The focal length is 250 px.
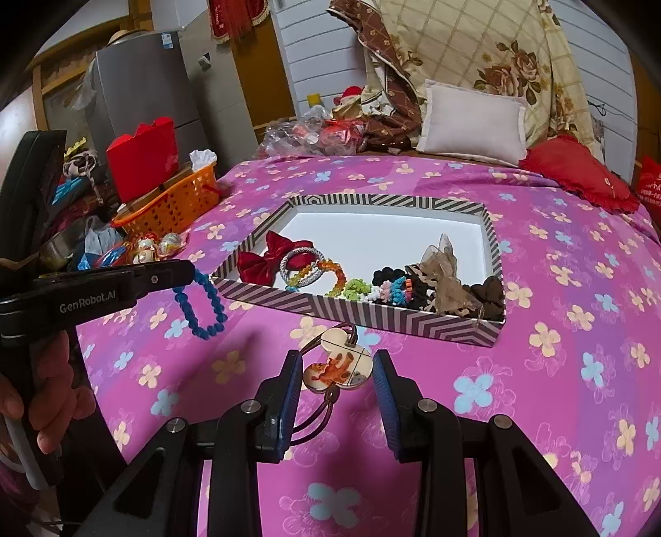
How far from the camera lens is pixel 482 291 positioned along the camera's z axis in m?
0.196

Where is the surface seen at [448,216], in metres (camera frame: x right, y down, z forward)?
(0.175, -0.117, 0.346)

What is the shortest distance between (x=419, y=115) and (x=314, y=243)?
0.813 m

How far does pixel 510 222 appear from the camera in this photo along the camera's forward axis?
0.332 metres

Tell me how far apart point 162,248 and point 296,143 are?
0.724 metres

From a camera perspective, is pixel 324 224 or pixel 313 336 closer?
pixel 313 336

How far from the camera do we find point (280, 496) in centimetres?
14.3

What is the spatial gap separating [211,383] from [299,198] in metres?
0.338

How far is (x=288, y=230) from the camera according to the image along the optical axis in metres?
0.411

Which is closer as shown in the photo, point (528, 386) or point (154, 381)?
point (528, 386)

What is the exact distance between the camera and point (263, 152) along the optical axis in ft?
3.082

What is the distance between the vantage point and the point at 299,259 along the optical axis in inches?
12.63

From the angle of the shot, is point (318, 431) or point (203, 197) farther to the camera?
point (203, 197)

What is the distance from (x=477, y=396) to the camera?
171mm

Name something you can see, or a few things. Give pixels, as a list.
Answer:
- flowered pink tabletop (557, 371)

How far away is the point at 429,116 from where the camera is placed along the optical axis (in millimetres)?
741

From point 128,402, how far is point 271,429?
28.9 cm

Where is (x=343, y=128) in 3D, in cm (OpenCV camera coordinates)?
(4.2, -64.6, 84.5)
